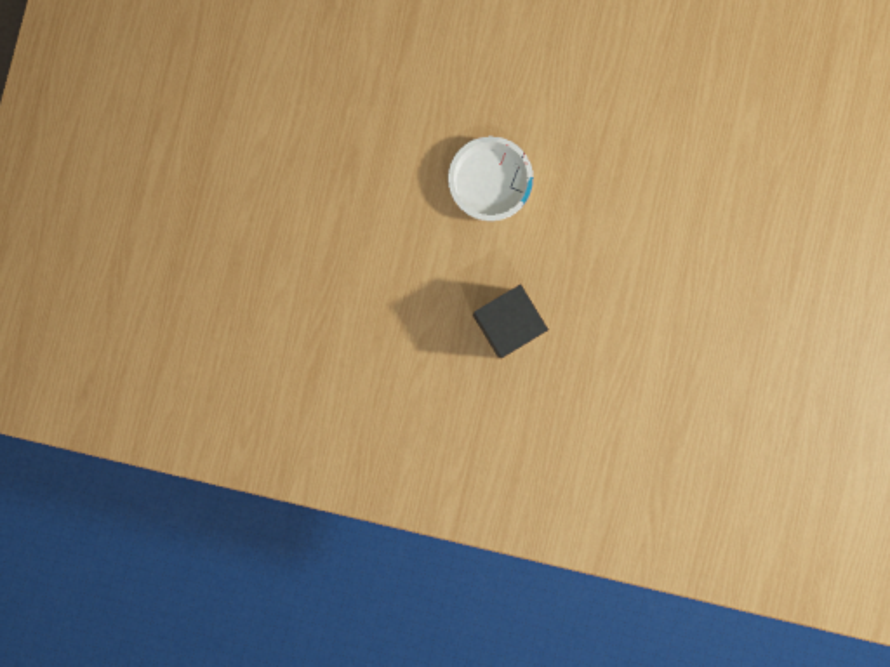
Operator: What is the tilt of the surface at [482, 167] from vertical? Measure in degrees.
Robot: About 90°
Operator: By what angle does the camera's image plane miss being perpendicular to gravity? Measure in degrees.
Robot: About 2°
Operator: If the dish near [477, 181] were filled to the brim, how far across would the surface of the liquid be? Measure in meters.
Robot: About 0.07m
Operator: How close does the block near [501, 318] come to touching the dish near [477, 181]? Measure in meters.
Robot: About 0.07m
